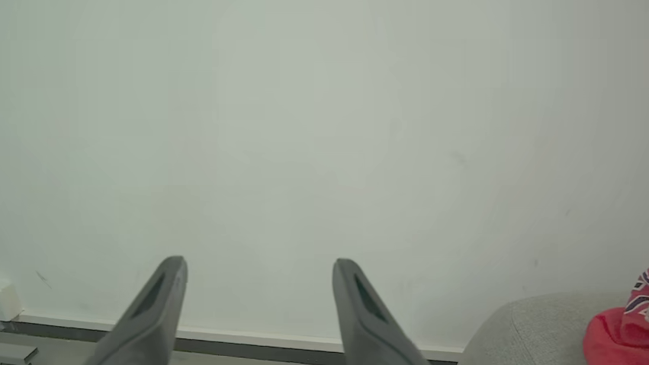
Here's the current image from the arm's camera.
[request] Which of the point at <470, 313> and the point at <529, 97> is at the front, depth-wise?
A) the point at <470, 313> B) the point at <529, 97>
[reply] B)
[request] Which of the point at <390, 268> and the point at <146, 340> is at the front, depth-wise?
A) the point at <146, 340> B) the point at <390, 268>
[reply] A)
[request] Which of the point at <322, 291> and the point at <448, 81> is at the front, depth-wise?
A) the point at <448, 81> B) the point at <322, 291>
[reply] A)
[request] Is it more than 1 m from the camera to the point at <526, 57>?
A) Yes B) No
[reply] B)
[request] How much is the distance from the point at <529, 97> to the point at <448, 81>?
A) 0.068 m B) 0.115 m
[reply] B)
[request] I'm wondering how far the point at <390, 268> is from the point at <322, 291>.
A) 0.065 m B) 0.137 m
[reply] B)
